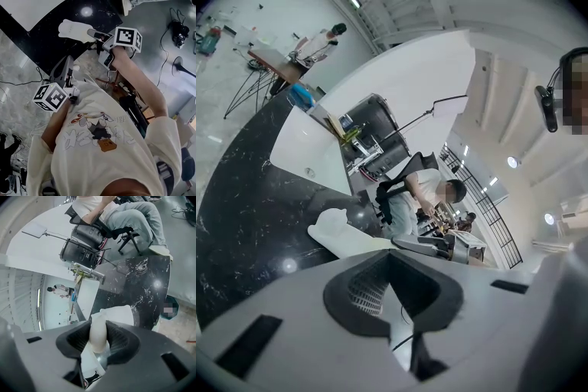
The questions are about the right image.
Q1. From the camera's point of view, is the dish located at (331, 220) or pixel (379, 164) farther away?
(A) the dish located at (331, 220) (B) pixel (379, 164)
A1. B

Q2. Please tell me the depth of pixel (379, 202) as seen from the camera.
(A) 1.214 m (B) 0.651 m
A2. A

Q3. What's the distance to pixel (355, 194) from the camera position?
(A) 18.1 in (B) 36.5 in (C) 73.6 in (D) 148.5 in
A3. A

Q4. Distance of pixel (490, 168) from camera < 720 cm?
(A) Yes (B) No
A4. A

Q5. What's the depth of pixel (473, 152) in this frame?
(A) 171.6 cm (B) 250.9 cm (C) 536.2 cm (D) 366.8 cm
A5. C

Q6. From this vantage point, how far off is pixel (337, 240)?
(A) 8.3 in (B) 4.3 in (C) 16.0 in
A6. A

